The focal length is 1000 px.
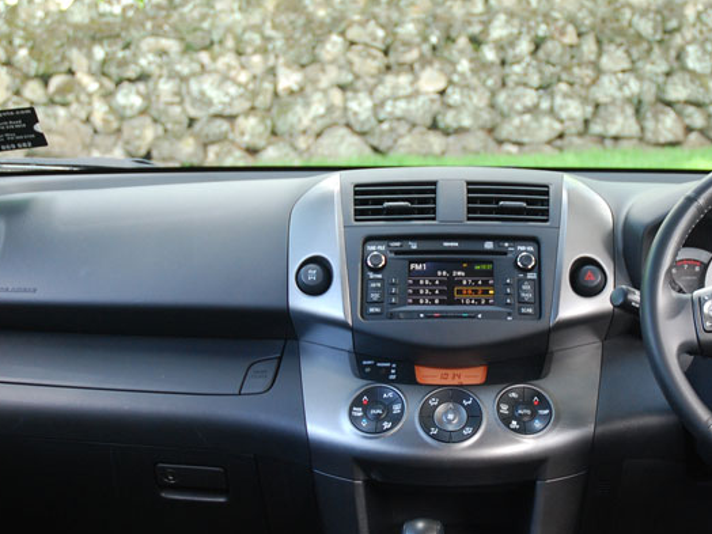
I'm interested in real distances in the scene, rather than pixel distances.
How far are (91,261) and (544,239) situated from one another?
107cm

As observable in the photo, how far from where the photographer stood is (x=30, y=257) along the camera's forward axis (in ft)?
8.15

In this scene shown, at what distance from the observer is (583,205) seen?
228 cm

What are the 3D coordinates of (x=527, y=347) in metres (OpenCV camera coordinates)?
(0.39, 0.18, 2.21)

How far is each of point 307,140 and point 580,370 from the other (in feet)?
10.5

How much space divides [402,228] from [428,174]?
0.16 meters

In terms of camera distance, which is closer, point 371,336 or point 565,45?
point 371,336

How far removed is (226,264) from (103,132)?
67.9 inches

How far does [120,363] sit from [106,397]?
0.09m

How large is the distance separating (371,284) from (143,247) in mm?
580

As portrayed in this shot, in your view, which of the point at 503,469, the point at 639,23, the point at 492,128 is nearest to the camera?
the point at 503,469

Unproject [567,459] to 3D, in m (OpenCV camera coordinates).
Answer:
(0.48, 0.44, 2.21)

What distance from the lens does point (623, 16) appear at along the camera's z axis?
5682mm

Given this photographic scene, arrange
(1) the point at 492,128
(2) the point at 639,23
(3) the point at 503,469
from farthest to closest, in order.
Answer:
(2) the point at 639,23, (1) the point at 492,128, (3) the point at 503,469

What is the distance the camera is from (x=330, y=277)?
2.26 metres

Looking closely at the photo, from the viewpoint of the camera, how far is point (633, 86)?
530 centimetres

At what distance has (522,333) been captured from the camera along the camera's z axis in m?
2.18

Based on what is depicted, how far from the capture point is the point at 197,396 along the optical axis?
92.8 inches

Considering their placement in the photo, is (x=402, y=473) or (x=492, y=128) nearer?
(x=402, y=473)

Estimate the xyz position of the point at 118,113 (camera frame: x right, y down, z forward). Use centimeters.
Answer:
(-105, -68, 459)

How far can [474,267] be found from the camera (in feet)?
7.32

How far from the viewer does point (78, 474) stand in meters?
2.49

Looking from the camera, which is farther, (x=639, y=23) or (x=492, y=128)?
(x=639, y=23)
